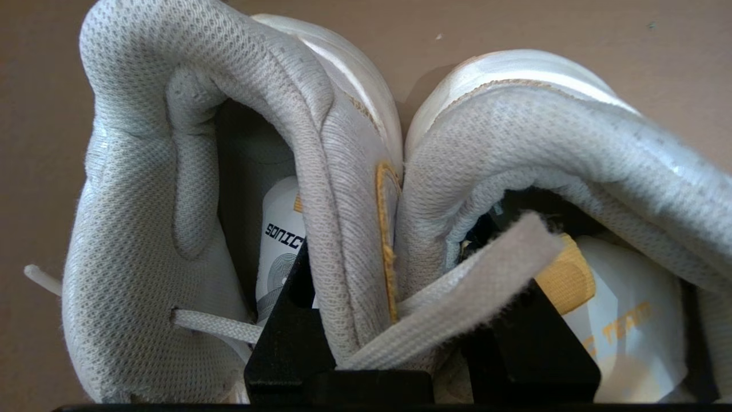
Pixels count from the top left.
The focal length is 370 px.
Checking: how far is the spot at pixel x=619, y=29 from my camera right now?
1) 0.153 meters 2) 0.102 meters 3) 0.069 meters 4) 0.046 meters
1) 0.153 meters
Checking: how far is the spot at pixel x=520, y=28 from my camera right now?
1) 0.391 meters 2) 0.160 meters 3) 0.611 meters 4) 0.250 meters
2) 0.160 meters
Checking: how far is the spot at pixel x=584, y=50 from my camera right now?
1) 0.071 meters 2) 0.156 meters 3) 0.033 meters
2) 0.156 meters
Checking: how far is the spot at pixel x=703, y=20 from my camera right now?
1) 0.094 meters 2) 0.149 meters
2) 0.149 meters
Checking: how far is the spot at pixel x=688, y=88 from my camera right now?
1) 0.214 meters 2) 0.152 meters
2) 0.152 meters
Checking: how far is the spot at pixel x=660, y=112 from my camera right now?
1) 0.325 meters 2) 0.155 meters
2) 0.155 meters
